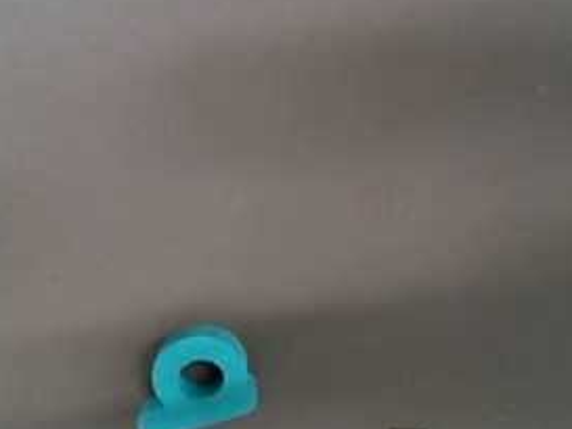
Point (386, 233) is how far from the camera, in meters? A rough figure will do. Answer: 0.20 meters
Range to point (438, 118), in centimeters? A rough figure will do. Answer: 19 centimeters
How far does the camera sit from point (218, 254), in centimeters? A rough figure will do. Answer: 20 centimeters
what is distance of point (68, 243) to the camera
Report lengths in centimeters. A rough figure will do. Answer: 20 centimeters
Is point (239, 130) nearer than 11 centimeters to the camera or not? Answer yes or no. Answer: No
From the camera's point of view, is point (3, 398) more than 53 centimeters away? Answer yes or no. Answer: No
